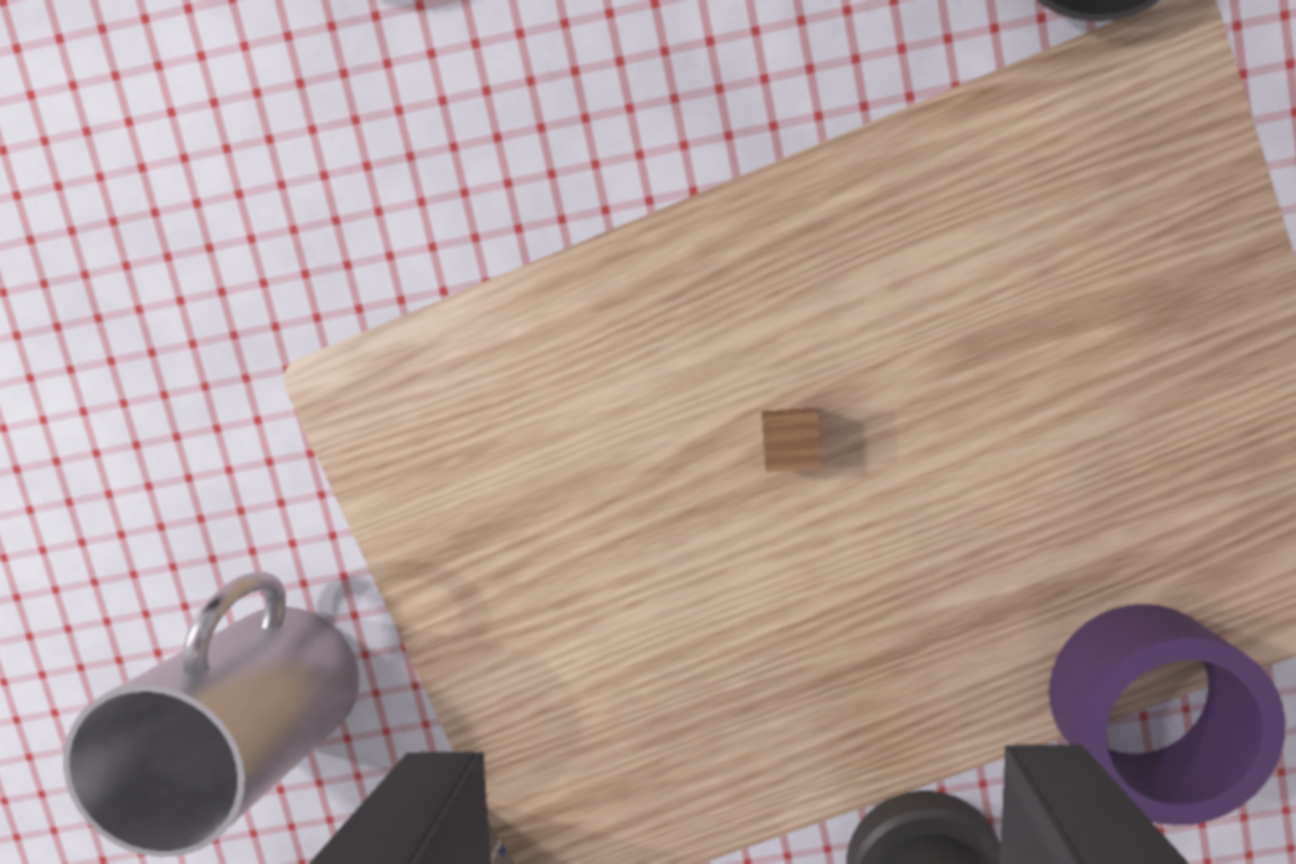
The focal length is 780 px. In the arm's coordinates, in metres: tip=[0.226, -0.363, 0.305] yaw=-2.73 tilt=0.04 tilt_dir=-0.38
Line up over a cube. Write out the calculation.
Cube: at (791, 440)
Going straight down, the gripper lands at: (761, 441)
Offset right in the picture ≈ 0.016 m
Offset up in the picture ≈ 0.004 m
Picture right, in the arm's axes = (cos(yaw), sin(yaw)) = (cos(-2.73), sin(-2.73)) = (-0.916, -0.400)
Picture up, in the arm's axes = (-sin(yaw), cos(yaw)) = (0.400, -0.916)
Move = offset right · picture right + offset up · picture up = 0.016 · (-0.916, -0.400) + 0.004 · (0.400, -0.916) = (-0.013, -0.010) m
Goal = tip + move = (0.226, -0.363) + (-0.013, -0.010) = (0.213, -0.373) m
Length of the move = √((-0.013)² + (-0.010)²) = 0.016 m
Lined up to begin with (within 0.02 m)? 0.016 < 0.02, so yes
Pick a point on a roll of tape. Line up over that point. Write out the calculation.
Roll of tape: at (1212, 746)
Going straight down, the gripper lands at: (761, 441)
Offset right in the picture ≈ 0.238 m
Offset up in the picture ≈ -0.164 m
Picture right, in the arm's axes = (cos(yaw), sin(yaw)) = (cos(-2.73), sin(-2.73)) = (-0.916, -0.400)
Picture up, in the arm's axes = (-sin(yaw), cos(yaw)) = (0.400, -0.916)
Move = offset right · picture right + offset up · picture up = 0.238 · (-0.916, -0.400) + (-0.164) · (0.400, -0.916) = (-0.284, 0.055) m
Goal = tip + move = (0.226, -0.363) + (-0.284, 0.055) = (-0.058, -0.308) m
Length of the move = √((-0.284)² + 0.055²) = 0.289 m
Lined up to begin with (within 0.02 m)? 0.289 ≥ 0.02, so no
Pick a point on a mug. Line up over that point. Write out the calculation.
Mug: at (179, 756)
Going straight down, the gripper lands at: (761, 441)
Offset right in the picture ≈ -0.301 m
Offset up in the picture ≈ -0.155 m
Picture right, in the arm's axes = (cos(yaw), sin(yaw)) = (cos(-2.73), sin(-2.73)) = (-0.916, -0.400)
Picture up, in the arm's axes = (-sin(yaw), cos(yaw)) = (0.400, -0.916)
Move = offset right · picture right + offset up · picture up = -0.301 · (-0.916, -0.400) + (-0.155) · (0.400, -0.916) = (0.214, 0.262) m
Goal = tip + move = (0.226, -0.363) + (0.214, 0.262) = (0.440, -0.101) m
Length of the move = √(0.214² + 0.262²) = 0.338 m
Lined up to begin with (within 0.02 m)? 0.338 ≥ 0.02, so no
